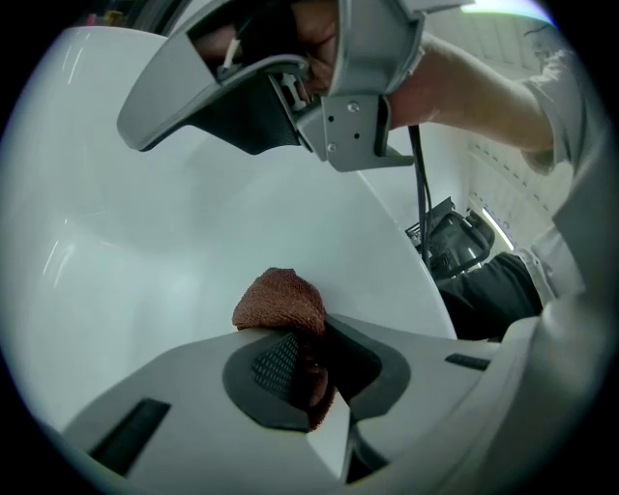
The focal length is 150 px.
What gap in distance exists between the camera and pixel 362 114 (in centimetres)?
5.9

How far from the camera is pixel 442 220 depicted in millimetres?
953
